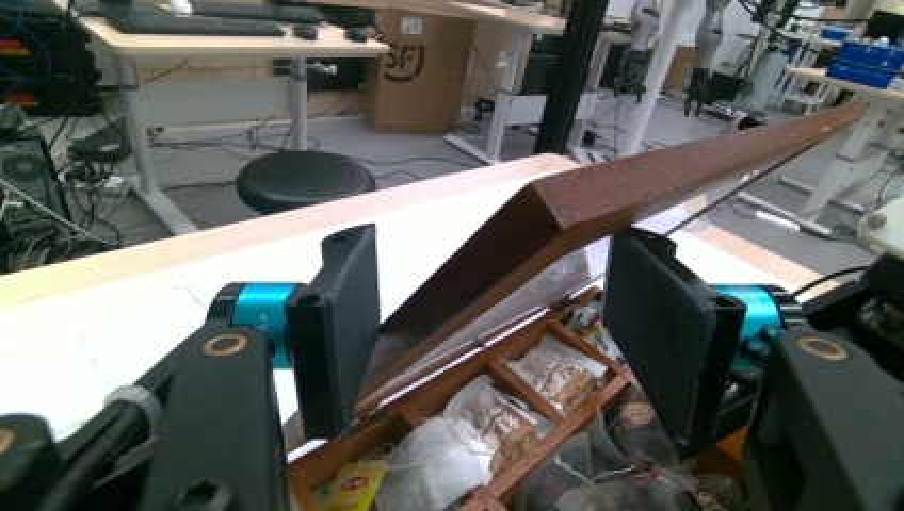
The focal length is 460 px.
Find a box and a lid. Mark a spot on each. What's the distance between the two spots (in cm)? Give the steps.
Box: at (416, 77), depth ≈ 257.5 cm
Lid: at (578, 205), depth ≈ 7.5 cm
Offset across the image ≈ 99.8 cm
Depth offset = 257.5 − 7.5 = 250.0 cm
Distance = √(offset across the image² + depth offset²) = √(99.8² + 250.0²) = 269.2 cm
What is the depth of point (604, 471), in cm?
22.9
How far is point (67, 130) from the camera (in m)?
2.096
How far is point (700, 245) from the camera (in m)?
0.579
